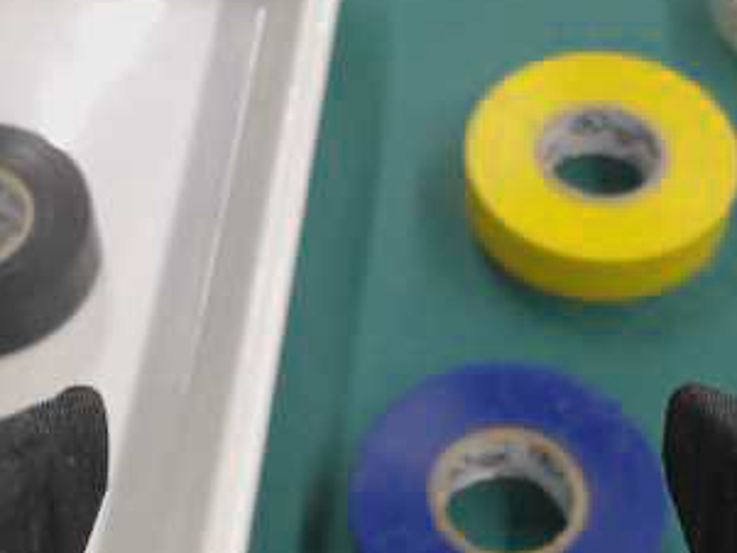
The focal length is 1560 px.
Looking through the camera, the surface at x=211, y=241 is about 43.3 centimetres away.
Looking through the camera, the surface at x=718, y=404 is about 14.8 centimetres away.
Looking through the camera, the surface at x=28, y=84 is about 46.9 centimetres away.
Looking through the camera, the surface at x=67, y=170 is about 41.9 centimetres away.
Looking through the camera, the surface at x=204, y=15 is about 48.8 centimetres away.
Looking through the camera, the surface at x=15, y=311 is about 39.6 centimetres away.
